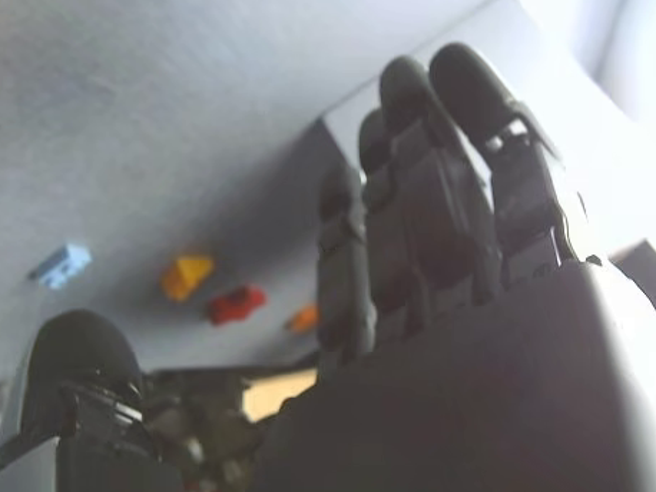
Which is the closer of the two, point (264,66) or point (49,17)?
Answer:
Point (49,17)
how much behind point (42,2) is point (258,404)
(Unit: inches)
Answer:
4.7 inches
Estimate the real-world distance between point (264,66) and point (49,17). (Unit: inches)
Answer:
3.9 inches
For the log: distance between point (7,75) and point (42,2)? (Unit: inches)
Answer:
1.4 inches
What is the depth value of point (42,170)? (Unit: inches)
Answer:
9.9 inches
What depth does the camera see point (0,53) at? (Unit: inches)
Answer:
7.6 inches
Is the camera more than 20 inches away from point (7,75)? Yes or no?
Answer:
No
